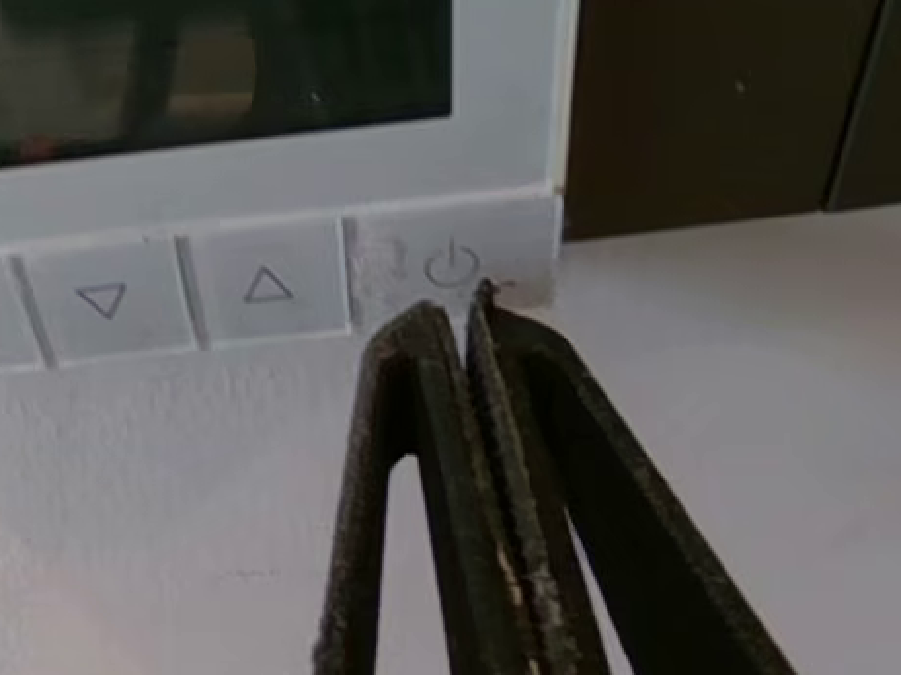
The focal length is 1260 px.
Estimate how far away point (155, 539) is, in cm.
17.8
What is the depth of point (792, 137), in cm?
12.5
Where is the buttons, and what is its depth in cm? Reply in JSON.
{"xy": [129, 301], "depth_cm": 12.5}
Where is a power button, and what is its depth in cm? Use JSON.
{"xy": [453, 266], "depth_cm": 12.2}
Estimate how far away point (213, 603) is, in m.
0.188
